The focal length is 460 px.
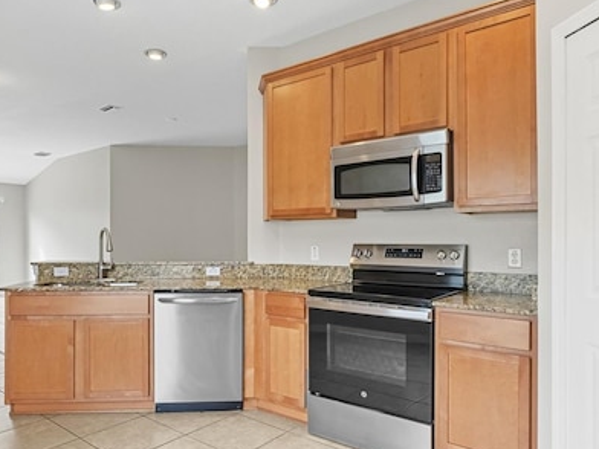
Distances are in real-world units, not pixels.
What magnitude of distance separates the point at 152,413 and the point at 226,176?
4.88 metres

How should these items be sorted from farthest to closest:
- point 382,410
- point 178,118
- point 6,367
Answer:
point 178,118, point 6,367, point 382,410

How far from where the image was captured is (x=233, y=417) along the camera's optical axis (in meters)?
2.99

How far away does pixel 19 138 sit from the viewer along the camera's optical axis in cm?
625

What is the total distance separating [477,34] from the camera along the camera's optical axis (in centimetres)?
261

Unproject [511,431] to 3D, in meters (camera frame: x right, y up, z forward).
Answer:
(0.96, -0.95, 2.16)

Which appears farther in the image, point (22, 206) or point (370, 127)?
point (22, 206)

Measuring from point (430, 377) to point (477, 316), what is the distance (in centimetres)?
39

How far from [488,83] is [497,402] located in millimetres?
1618

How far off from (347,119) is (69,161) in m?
6.41

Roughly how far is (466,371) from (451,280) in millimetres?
702

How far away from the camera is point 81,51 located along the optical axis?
3545mm

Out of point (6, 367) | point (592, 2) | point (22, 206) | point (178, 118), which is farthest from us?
point (22, 206)

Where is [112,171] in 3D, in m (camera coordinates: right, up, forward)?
(-2.93, 0.82, 7.01)

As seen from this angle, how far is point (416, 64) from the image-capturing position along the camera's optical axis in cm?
281

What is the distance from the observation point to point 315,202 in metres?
3.20

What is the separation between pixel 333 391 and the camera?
2.67m

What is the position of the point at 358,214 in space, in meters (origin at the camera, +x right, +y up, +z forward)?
(0.40, 0.07, 3.32)

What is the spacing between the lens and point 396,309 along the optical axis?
8.01 ft

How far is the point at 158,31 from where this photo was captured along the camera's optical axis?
3.27 m

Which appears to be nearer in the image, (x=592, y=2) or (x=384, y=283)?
(x=592, y=2)

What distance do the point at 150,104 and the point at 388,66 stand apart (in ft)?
10.1
